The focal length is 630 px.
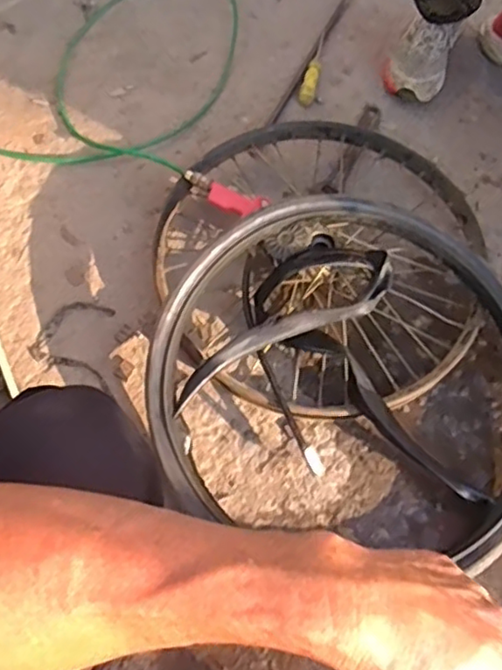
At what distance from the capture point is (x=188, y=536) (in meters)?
0.306

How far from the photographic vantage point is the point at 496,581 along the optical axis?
0.846m

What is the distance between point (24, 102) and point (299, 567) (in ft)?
3.802

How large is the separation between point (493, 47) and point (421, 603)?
1.294m

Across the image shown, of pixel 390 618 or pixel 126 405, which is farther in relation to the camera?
pixel 126 405

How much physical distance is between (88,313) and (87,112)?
448mm

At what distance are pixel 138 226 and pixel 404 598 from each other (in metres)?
0.864

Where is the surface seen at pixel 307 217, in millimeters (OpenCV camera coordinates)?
(84, -174, 928)

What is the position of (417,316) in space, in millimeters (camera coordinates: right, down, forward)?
(264, -30, 1002)

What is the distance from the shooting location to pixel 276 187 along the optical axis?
112.3 centimetres

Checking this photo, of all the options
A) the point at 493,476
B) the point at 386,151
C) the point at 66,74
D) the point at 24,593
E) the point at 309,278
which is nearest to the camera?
the point at 24,593

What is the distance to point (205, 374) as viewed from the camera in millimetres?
871

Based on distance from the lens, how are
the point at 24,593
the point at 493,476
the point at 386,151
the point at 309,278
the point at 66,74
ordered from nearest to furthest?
the point at 24,593 < the point at 493,476 < the point at 309,278 < the point at 386,151 < the point at 66,74

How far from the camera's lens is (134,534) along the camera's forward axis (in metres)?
0.302

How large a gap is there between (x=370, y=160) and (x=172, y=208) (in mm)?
371

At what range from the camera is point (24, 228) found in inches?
42.00

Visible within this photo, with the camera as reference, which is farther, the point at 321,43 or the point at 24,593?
the point at 321,43

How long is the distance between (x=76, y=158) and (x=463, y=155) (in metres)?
0.719

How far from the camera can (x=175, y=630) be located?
0.294 metres

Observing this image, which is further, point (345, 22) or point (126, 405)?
point (345, 22)

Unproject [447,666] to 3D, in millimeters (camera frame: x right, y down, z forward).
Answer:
(88, 149, 293)

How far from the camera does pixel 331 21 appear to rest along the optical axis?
1.349 meters

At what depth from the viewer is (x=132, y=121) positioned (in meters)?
1.189
